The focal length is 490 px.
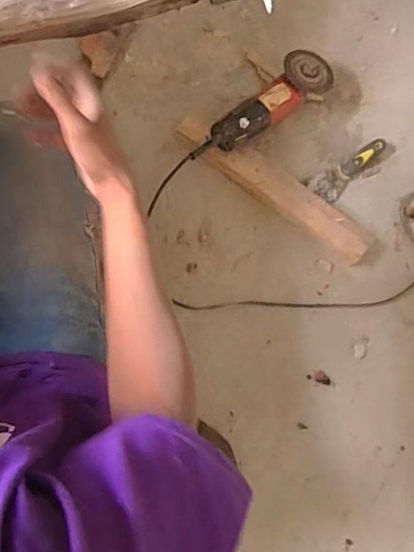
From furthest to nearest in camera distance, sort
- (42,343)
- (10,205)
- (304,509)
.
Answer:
(304,509) > (10,205) > (42,343)

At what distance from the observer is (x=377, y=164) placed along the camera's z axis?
993 millimetres

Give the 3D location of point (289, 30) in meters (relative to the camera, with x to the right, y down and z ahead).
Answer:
(0.167, -0.511, 1.014)

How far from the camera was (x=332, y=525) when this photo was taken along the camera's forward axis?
882 millimetres

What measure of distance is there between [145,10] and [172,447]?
376mm

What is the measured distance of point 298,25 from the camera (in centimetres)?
102.2

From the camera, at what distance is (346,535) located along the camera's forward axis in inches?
34.78

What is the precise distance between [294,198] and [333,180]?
9.0 centimetres

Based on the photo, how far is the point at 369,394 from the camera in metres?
0.928

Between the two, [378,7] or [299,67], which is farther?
[378,7]

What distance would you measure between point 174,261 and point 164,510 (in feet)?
2.136

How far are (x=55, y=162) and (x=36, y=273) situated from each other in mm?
141

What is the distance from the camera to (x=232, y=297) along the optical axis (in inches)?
36.33

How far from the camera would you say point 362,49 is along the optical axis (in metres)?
1.040

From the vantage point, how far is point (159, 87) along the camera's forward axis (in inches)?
37.73

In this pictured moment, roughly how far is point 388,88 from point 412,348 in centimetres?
52.1

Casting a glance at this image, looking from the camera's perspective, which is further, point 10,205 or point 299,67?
point 299,67

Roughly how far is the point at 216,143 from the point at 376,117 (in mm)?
371

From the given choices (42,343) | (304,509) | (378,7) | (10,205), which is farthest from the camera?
(378,7)

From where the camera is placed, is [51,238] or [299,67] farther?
[299,67]

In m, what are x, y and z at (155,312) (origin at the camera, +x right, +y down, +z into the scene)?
(-0.049, 0.033, 0.455)

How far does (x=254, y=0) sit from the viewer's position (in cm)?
100.5

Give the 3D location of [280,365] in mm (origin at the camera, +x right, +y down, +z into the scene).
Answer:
(126, 156, 909)
